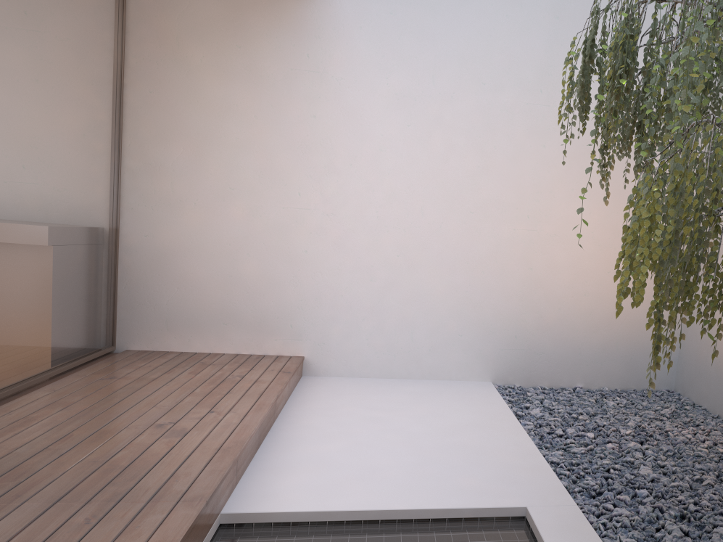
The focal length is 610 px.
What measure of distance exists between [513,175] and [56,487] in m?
3.14

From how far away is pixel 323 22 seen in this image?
426cm

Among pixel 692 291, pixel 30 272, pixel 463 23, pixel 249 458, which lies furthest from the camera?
pixel 463 23

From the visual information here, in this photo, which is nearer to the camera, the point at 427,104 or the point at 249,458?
the point at 249,458

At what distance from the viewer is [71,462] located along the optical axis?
95.6 inches

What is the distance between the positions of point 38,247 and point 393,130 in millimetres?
2046

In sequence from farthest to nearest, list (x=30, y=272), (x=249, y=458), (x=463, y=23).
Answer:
(x=463, y=23) > (x=30, y=272) > (x=249, y=458)

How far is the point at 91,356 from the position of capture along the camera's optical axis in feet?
13.5

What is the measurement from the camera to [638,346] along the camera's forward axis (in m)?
4.29

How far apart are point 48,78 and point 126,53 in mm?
896

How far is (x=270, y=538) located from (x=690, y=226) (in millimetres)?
1702

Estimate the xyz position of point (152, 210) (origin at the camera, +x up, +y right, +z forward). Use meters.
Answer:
(0.36, -1.26, 4.38)

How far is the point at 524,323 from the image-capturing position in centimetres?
432

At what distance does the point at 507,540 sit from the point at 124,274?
3.16 m

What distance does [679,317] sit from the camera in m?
4.26

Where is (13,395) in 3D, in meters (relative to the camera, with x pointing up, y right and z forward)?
(-0.60, -1.55, 3.37)

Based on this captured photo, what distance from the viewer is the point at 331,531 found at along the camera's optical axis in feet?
7.29

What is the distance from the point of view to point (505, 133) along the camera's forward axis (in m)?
4.25

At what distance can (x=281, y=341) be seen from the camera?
14.4ft

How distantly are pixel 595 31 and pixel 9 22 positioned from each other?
2491 mm

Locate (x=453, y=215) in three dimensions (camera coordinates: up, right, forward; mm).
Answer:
(389, 622, 4297)

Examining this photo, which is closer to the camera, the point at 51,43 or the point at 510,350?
the point at 51,43

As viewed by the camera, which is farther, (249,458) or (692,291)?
(249,458)
